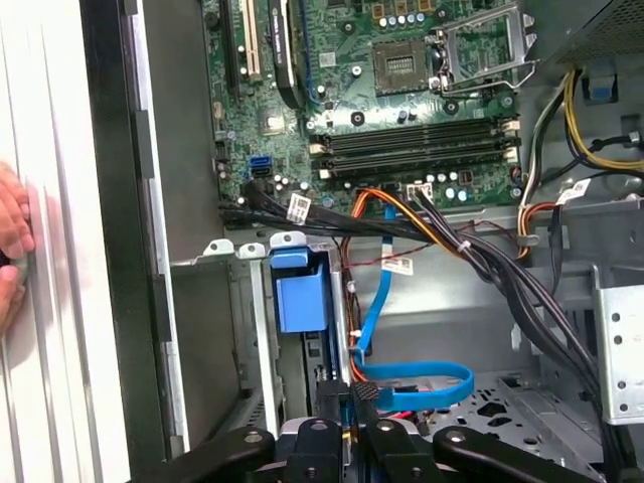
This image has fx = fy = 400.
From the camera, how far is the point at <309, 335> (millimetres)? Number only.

197

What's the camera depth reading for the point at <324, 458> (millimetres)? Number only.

96

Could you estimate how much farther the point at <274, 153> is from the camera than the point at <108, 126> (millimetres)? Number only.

152

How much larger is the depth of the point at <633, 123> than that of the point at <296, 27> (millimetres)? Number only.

42

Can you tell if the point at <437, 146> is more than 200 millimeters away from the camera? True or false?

True.

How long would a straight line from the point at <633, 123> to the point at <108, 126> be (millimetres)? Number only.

376

